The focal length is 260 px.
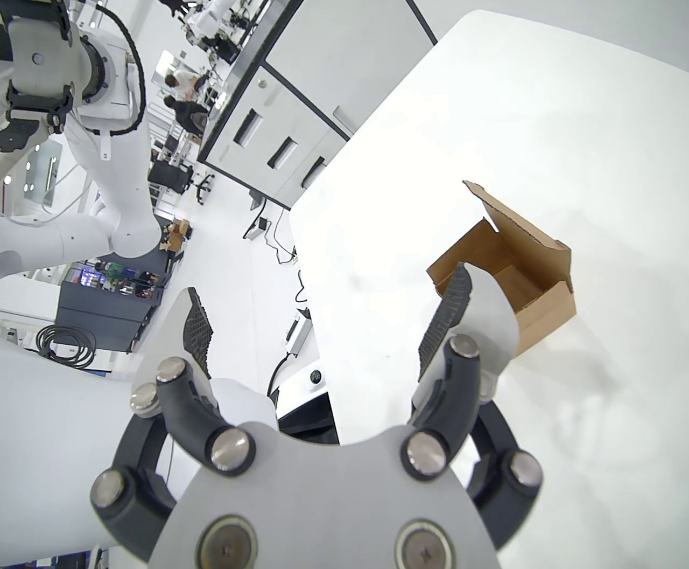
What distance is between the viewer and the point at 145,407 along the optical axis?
7.5cm

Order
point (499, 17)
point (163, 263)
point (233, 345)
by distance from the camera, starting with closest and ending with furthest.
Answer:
1. point (499, 17)
2. point (233, 345)
3. point (163, 263)

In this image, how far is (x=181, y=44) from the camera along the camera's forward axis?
446.6 cm

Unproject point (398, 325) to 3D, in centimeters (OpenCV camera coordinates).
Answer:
(9.7, 7.5, 37.8)

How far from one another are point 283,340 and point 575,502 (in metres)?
1.57

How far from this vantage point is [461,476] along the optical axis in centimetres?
26.2

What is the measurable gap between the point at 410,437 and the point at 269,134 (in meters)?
0.93

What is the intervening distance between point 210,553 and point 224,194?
3.96 meters

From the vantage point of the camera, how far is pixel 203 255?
3449 millimetres

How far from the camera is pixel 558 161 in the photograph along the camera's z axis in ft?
0.93

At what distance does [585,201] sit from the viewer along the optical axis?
10.00 inches

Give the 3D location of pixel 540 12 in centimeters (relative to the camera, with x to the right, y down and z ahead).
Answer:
(98.3, -122.5, 103.8)

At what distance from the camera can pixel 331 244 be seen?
54.3 centimetres

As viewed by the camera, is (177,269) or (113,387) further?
(177,269)

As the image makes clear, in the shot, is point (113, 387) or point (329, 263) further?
point (329, 263)

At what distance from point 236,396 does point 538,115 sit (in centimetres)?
62.4

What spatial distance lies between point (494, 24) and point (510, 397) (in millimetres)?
590

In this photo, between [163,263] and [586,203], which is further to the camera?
[163,263]

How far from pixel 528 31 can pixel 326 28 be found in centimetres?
48.5

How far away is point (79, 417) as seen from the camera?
28.3 cm

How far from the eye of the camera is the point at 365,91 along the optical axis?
0.75 m

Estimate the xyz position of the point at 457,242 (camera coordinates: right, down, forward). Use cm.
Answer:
(11.3, -2.9, 22.9)

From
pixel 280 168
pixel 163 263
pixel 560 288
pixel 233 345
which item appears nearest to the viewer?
pixel 560 288
